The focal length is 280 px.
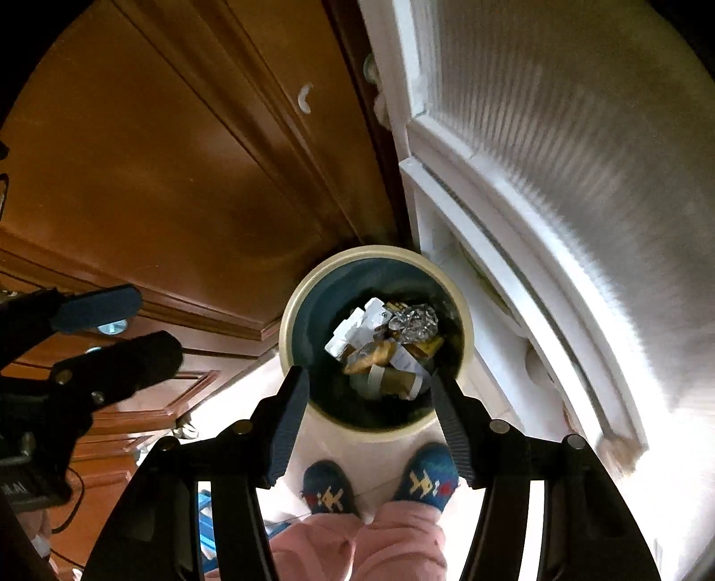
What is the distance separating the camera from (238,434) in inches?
2.81

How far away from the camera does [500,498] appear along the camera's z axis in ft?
0.15

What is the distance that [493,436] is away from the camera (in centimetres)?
6.8

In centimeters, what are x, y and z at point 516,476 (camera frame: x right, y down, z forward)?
(3.8, 4.2, 5.1)

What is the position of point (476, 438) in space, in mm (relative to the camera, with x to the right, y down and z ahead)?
(34, 39, 69)

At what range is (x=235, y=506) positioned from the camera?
4.5 centimetres

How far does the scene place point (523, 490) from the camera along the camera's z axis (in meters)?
0.05

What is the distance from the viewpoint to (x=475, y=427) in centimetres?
7.4

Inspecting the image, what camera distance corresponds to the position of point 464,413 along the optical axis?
0.268ft

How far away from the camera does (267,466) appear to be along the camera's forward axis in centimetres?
6.1
